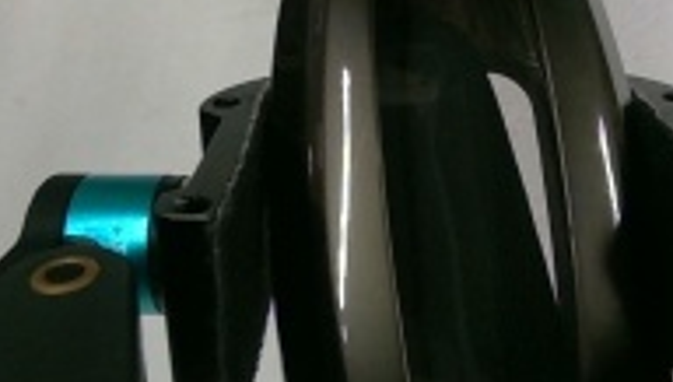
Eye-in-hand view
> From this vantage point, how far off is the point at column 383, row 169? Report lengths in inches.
3.3
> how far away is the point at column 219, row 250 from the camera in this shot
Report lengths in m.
0.071
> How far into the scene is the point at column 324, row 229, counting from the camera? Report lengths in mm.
83
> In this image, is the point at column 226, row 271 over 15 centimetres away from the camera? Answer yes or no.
no
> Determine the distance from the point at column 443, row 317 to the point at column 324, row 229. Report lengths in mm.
16
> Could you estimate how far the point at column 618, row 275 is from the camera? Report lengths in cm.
8.4
